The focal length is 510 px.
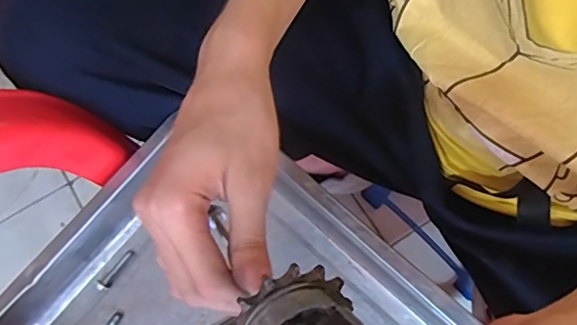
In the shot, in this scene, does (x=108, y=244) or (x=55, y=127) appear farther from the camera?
(x=108, y=244)

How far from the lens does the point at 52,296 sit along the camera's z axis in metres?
0.465

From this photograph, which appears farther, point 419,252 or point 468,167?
point 419,252

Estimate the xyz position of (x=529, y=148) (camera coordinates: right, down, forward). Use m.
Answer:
(0.182, -0.011, 0.365)

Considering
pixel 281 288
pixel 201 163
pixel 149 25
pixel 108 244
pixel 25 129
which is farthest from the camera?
pixel 108 244

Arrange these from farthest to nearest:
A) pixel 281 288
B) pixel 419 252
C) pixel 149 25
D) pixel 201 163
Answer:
pixel 419 252, pixel 149 25, pixel 201 163, pixel 281 288

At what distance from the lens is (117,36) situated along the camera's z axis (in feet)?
1.360

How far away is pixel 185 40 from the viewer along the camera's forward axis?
1.425ft

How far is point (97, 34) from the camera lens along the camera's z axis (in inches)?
16.06

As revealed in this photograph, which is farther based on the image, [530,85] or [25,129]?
[25,129]

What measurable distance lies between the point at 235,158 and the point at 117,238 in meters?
0.256

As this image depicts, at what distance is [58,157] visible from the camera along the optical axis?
1.348 ft

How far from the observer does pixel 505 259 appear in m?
0.406

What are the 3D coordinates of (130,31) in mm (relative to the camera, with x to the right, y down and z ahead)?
(-120, -101, 420)

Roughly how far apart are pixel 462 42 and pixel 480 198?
0.447 feet

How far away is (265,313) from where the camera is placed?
0.641 ft

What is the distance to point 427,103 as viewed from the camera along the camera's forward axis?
1.470ft

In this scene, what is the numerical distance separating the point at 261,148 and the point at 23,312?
31.0 centimetres

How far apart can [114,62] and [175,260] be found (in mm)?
204

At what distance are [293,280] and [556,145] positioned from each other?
228 mm

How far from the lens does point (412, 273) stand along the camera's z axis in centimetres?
38.1

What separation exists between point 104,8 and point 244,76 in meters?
0.203

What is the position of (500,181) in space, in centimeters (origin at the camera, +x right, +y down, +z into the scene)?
(18.4, 1.6, 42.4)
